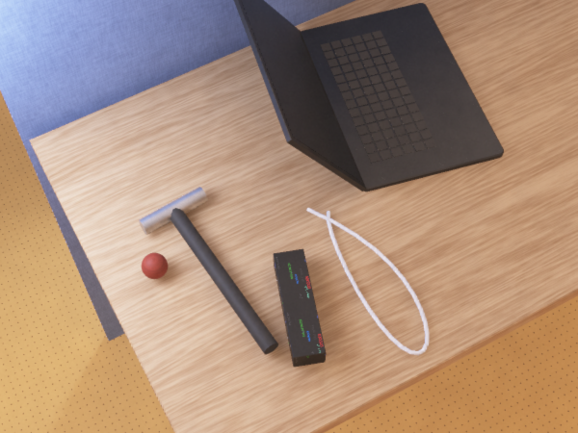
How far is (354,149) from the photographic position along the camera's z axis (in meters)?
1.431

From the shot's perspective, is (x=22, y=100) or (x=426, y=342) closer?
(x=426, y=342)

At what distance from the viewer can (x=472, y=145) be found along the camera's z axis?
4.706 ft

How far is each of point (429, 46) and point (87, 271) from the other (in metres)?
0.868

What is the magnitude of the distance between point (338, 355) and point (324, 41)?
58.3cm

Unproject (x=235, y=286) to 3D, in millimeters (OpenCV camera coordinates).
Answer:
(-78, 102, 1290)

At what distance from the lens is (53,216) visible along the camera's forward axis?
238.5 cm

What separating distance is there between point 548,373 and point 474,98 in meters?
0.932

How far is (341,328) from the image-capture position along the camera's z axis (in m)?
1.279

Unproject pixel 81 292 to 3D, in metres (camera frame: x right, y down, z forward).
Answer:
(-0.537, 0.198, 2.263)

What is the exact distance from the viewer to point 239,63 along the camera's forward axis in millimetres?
1544

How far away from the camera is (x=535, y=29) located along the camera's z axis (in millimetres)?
1581

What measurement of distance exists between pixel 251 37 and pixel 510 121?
0.458 meters

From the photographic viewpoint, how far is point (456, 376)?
2.147m

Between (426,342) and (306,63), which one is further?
(306,63)

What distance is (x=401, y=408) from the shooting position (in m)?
2.105

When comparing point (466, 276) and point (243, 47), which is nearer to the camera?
point (466, 276)

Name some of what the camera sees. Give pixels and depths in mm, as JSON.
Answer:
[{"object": "laptop", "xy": [368, 92], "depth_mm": 1491}, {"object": "box", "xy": [299, 308], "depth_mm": 1257}, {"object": "ball", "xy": [154, 266], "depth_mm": 1290}]
